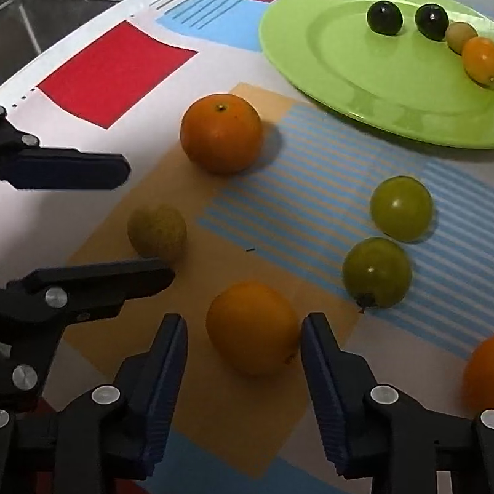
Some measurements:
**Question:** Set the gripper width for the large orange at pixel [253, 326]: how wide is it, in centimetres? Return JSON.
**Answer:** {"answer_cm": 2.9}

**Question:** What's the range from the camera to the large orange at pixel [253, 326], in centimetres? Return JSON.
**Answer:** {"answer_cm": 12.0}

